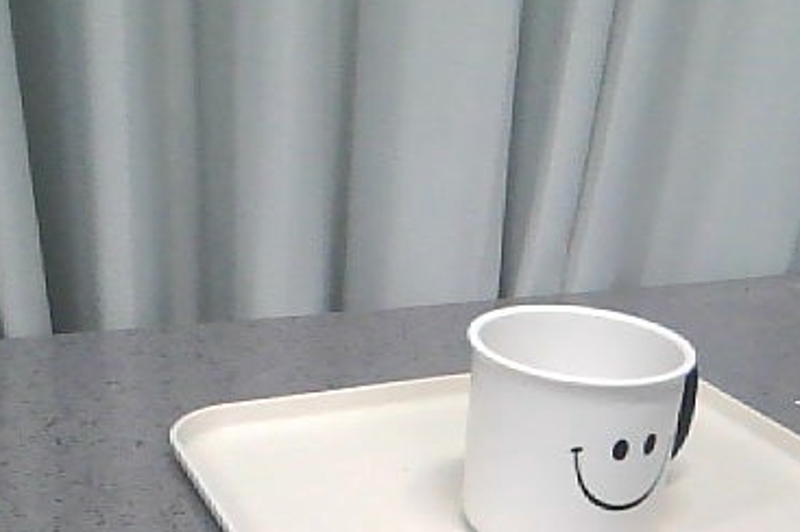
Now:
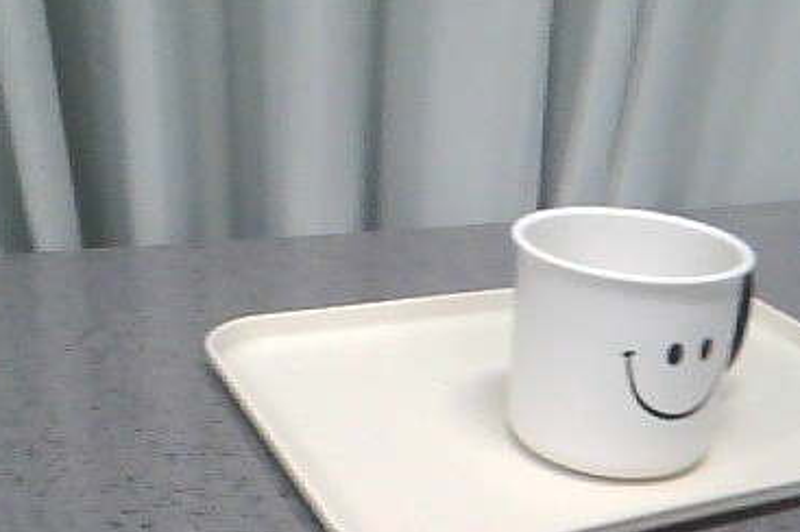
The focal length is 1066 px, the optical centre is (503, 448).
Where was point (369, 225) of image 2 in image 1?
[335, 306]
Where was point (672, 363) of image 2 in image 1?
[618, 457]
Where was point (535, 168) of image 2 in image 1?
[497, 245]
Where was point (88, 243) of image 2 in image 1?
[57, 325]
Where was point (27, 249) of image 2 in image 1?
out of view
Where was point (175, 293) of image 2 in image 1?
[140, 380]
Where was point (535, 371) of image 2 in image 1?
[485, 465]
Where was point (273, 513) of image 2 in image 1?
out of view
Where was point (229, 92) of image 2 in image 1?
[196, 182]
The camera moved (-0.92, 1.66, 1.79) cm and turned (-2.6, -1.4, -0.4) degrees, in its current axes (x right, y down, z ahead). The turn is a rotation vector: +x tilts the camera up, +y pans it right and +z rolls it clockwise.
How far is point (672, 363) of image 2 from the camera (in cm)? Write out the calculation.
In image 1: (618, 457)
Lens distortion: small
Without the rotation = (618, 457) rotated by (2.6, 1.4, 0.4) degrees = (645, 409)
Parallax in y = 409 − 363 = 46 px
Pixels from centre = 409 − 448 = -39 px
Depth = (focal length × move down − pixels from centre × move ahead) / parallax = (1066 × 1.66 − (-39) × 1.79) / 46 = (1769.56 − (-69.81)) / 46 = 1839.37 / 46 = 40.0 cm
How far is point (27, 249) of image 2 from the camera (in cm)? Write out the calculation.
In image 1: out of view, so can't triangulate
Estimated depth ≈ 61.6 cm
